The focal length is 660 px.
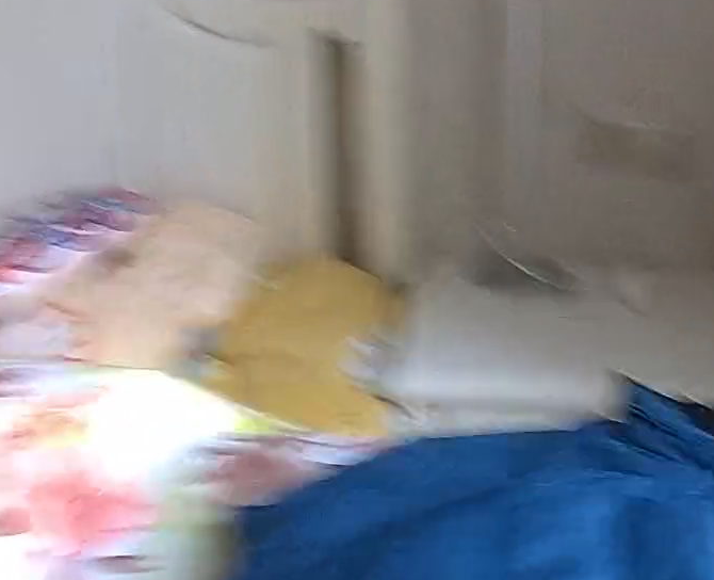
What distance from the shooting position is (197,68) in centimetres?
98.4

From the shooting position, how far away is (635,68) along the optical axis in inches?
35.19

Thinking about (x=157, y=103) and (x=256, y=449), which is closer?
(x=256, y=449)

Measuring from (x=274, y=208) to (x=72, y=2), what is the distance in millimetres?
513

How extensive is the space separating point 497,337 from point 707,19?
598 millimetres

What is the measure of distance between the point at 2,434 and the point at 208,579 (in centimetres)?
15.5

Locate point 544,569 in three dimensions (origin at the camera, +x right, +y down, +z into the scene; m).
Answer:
(0.066, 0.097, 0.211)

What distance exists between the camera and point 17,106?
1059mm

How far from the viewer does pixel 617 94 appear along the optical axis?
0.915m

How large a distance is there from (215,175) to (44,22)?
433 mm

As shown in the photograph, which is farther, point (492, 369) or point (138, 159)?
point (138, 159)

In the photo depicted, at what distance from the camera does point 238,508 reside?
1.053ft

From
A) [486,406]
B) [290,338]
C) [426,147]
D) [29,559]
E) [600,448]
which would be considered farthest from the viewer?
[426,147]

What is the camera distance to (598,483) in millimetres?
259

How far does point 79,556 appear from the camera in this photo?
0.293 metres

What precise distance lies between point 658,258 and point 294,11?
68.2cm

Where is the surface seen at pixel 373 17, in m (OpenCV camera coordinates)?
(0.017, -0.398, 0.901)

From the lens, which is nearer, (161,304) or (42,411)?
(42,411)

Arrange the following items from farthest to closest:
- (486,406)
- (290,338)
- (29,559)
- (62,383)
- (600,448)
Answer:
(290,338) > (486,406) > (62,383) > (600,448) > (29,559)

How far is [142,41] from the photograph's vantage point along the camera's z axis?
0.981 meters

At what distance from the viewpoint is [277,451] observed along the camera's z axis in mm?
367

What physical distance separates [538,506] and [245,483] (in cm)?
16.7

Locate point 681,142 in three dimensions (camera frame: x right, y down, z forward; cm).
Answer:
(49.1, -24.9, 92.2)
